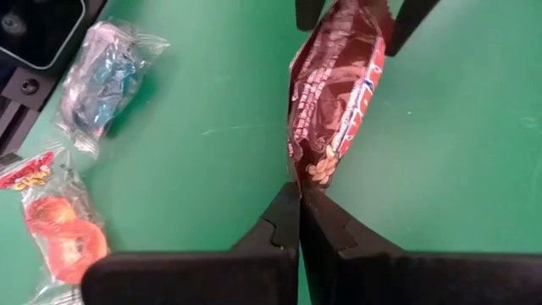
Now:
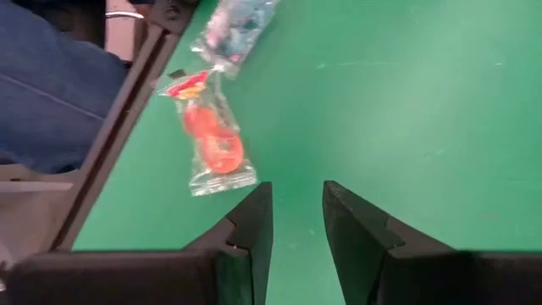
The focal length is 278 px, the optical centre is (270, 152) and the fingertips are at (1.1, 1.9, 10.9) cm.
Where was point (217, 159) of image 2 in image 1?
[69, 265]
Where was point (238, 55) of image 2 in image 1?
[99, 129]
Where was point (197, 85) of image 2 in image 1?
[41, 170]
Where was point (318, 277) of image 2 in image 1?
out of view
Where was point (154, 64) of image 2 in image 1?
[8, 145]
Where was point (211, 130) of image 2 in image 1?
[61, 226]
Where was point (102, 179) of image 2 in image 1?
out of view
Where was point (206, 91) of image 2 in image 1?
[54, 176]
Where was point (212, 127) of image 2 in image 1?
[63, 223]
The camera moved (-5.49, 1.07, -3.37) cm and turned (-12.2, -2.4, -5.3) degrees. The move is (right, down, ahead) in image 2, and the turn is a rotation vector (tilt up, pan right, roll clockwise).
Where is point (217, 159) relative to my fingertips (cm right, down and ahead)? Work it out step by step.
Same point in image 1: (69, 265)
Lens distortion: small
Without the rotation = (69, 265) rotated by (12.2, 2.4, 5.3) degrees = (90, 182)
Disparity in x = 90 − 217 = -127 px
Pixels from centre = 90 − 270 = -180 px
Depth = (focal length × move right − pixels from centre × move ahead) ÷ disparity = (278 × (-5.49) − (-180) × (-3.37)) ÷ (-127) = (-1526.22 − 606.6) ÷ (-127) = -2132.82 ÷ (-127) = 16.8 cm
Right of the camera = (x − centre x) × depth ÷ focal length = (217 − 270) × 16.8 ÷ 278 = -3.2 cm
Down from the camera = (y − centre y) × depth ÷ focal length = (159 − 152) × 16.8 ÷ 278 = 0.4 cm
From the fingertips = (right, down, depth) − fingertips = (-3.2, 0.4, 16.8) − (1.1, 1.9, 10.9) = (-4.3, -1.5, 5.9) cm
Between the fingers? no
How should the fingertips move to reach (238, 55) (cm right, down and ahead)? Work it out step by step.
Same point in image 1: (99, 129)
Lens distortion: small
Without the rotation = (99, 129) rotated by (12.2, 2.4, 5.3) degrees = (113, 53)
Disparity in x = 113 − 238 = -125 px
Pixels from centre = 113 − 270 = -157 px
Depth = (focal length × move right − pixels from centre × move ahead) ÷ disparity = (278 × (-5.49) − (-157) × (-3.37)) ÷ (-125) = (-1526.22 − 529.09) ÷ (-125) = -2055.31 ÷ (-125) = 16.4 cm
Right of the camera = (x − centre x) × depth ÷ focal length = (238 − 270) × 16.4 ÷ 278 = -1.9 cm
Down from the camera = (y − centre y) × depth ÷ focal length = (55 − 152) × 16.4 ÷ 278 = -5.7 cm
From the fingertips = (right, down, depth) − fingertips = (-1.9, -5.7, 16.4) − (1.1, 1.9, 10.9) = (-3.0, -7.6, 5.5) cm
Between the fingers? no
